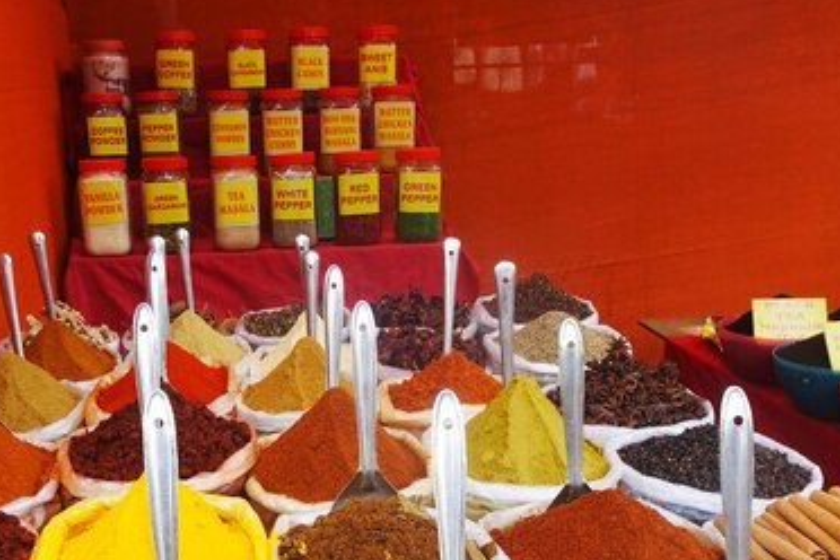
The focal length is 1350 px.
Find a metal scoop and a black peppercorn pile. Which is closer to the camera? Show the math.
Metal scoop: pixel (450, 538), depth ~ 118.0 cm
Black peppercorn pile: pixel (705, 464), depth ~ 169.7 cm
Compare the depths: 118.0 < 169.7
Closer to the camera: metal scoop
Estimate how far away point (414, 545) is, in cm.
134.5
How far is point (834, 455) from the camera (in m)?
1.95
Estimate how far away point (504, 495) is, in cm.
158.8
